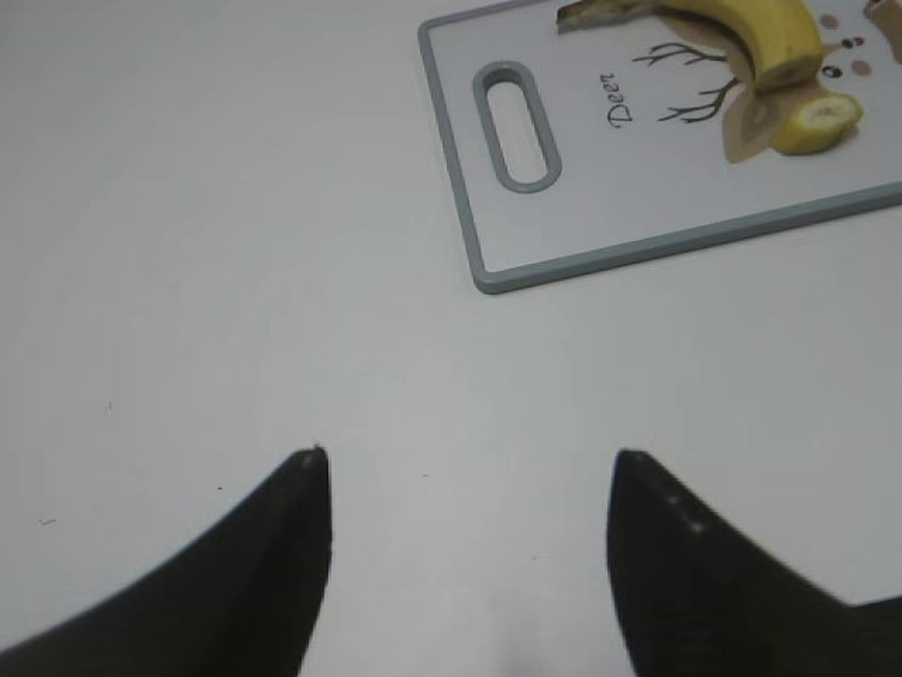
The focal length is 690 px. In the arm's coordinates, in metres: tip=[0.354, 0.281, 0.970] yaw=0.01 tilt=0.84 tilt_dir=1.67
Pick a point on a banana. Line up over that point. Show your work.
Banana: at (828, 119)
Spot straight below the gripper: (506, 612)
Error right in the image ~ 0.183 m
Error up in the image ~ 0.250 m
Image right, in the arm's axes = (cos(yaw), sin(yaw)) = (cos(0.01), sin(0.01)) = (1.000, 0.010)
Image up, in the arm's axes = (-sin(yaw), cos(yaw)) = (-0.010, 1.000)
Move = error right * image right + error up * image up = 0.183 * (1.000, 0.010) + 0.250 * (-0.010, 1.000) = (0.180, 0.252) m
New position = tip + move = (0.354, 0.281) + (0.180, 0.252) = (0.534, 0.533) m
Length of the move = sqrt(0.180**2 + 0.252**2) = 0.310 m
Lined up to begin with (within 0.02 m)? 0.310 >= 0.02, so no
